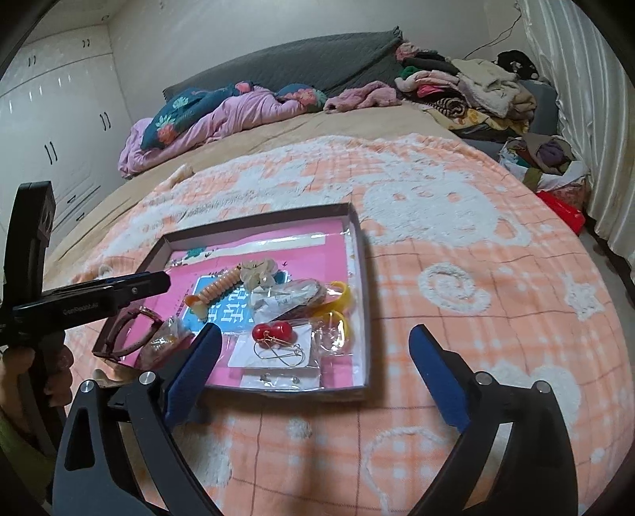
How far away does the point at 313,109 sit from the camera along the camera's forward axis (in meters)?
1.266

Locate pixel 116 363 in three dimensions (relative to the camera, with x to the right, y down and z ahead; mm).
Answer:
(-204, 107, 167)

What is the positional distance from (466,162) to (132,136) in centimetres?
199.8

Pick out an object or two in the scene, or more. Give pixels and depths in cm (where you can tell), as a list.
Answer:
- yellow ring (341, 298)
- shallow box (359, 246): 24.5 cm
- peach spiral hair tie (220, 288)
- dark bangle (131, 330)

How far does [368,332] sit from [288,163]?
519 mm

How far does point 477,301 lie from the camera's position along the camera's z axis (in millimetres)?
194

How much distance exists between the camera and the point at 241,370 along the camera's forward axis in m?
0.175

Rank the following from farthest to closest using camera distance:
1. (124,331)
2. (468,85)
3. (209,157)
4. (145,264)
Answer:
(468,85), (209,157), (145,264), (124,331)

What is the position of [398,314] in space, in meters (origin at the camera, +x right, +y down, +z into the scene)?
(0.073, 0.050, 0.205)

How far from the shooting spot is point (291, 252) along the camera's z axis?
0.983 ft

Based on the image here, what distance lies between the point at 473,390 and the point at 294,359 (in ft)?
0.429

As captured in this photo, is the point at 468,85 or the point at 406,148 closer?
the point at 406,148

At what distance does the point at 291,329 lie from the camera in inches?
7.16

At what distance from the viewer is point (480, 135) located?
3.586 ft

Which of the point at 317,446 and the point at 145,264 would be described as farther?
the point at 145,264

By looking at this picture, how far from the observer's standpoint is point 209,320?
0.778 feet

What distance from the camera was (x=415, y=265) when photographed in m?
0.246

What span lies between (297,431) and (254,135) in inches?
47.42
